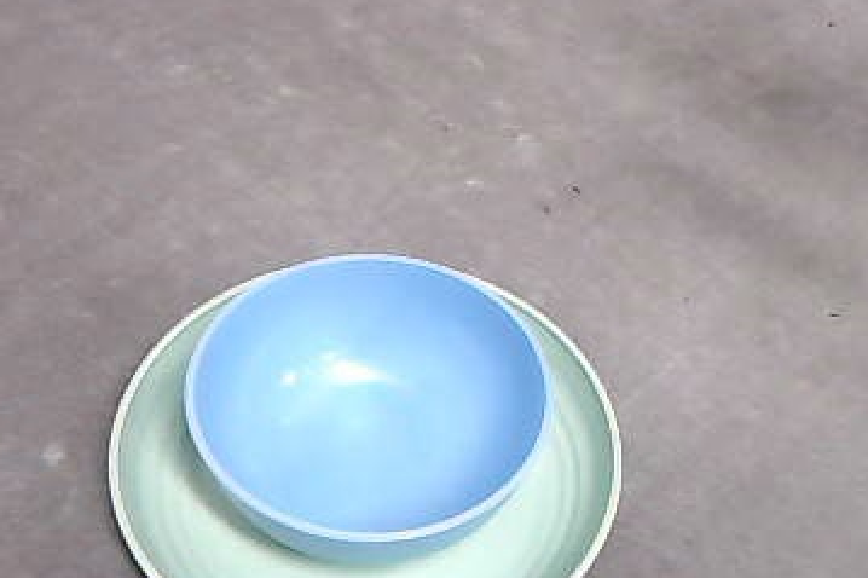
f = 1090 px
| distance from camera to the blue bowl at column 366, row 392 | 473 millimeters. |
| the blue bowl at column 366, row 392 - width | 141 millimeters. |
